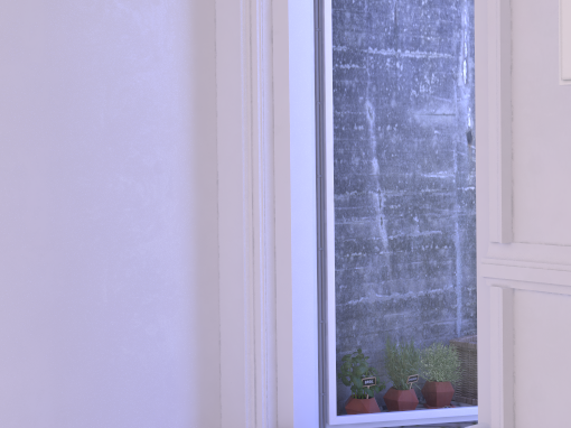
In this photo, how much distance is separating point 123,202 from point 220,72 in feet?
2.19

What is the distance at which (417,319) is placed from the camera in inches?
156

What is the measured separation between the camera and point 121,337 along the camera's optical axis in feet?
12.0

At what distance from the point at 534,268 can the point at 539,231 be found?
10 cm

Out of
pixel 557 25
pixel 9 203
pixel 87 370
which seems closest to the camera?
pixel 557 25

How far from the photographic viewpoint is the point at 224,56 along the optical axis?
3.87 m

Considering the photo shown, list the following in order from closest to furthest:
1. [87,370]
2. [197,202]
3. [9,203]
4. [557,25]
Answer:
[557,25]
[9,203]
[87,370]
[197,202]

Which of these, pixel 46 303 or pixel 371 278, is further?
pixel 371 278

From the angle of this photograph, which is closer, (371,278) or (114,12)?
(114,12)

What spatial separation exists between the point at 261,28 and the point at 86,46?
655mm

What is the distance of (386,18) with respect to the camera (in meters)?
3.87

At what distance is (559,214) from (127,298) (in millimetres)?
1620

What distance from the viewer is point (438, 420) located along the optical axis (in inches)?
159

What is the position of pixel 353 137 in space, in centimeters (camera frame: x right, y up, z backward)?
(26, 30, -385)

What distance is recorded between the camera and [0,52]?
10.8 ft

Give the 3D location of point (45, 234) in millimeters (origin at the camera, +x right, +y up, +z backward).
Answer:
(-843, -74, -3432)

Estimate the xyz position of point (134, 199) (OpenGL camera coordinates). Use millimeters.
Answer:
(-562, 52, -3678)

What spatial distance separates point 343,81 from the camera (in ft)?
12.6

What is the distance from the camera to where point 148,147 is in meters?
3.71

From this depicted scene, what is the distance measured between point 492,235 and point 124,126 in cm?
143

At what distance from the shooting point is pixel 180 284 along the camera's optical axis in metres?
3.83

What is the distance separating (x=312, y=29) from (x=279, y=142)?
1.49 ft
